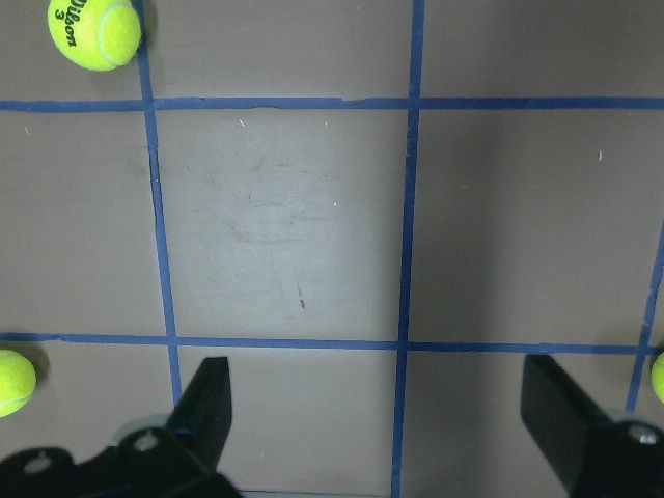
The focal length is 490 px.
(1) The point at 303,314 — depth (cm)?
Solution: 48.9
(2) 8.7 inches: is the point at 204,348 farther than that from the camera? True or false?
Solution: true
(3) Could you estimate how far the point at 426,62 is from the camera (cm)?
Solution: 41.5
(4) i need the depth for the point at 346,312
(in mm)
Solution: 486
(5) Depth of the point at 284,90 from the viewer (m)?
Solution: 0.426
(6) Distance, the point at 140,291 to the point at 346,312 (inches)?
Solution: 8.2
